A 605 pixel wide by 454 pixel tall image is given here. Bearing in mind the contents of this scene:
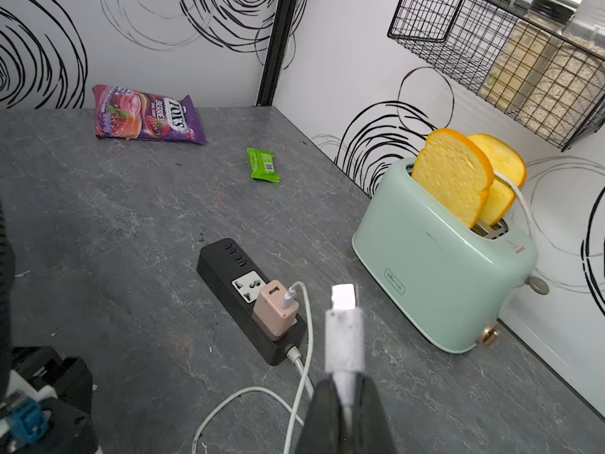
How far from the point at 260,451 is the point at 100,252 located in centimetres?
28.1

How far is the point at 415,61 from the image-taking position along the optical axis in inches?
24.40

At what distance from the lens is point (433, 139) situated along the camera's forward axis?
435mm

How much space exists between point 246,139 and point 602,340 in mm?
691

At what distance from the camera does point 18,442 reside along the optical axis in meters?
0.202

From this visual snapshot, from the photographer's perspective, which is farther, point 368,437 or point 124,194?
point 124,194

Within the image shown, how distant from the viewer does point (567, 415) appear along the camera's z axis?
18.76 inches

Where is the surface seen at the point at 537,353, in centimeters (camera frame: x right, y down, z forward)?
(39.1, 19.5, 57.2)

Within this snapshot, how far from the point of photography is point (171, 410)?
1.187 feet

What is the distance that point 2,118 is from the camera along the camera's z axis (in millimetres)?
583

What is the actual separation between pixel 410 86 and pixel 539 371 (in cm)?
49.0

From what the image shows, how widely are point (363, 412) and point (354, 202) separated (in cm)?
62.9

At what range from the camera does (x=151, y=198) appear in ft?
1.800

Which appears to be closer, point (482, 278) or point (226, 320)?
point (482, 278)

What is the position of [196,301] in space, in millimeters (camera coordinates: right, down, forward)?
(-120, 79, 450)

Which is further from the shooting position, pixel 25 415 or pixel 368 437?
pixel 25 415

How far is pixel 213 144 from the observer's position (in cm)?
70.2

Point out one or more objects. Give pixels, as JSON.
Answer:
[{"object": "white cable", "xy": [343, 333]}]
